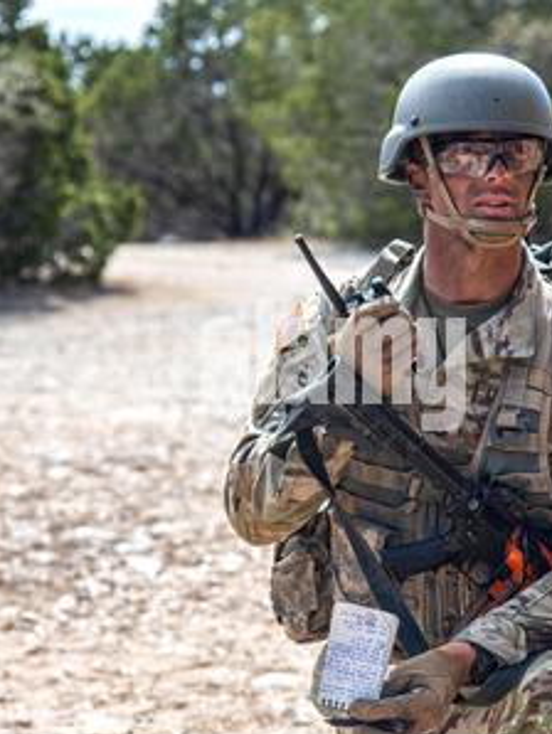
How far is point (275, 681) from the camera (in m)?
5.219
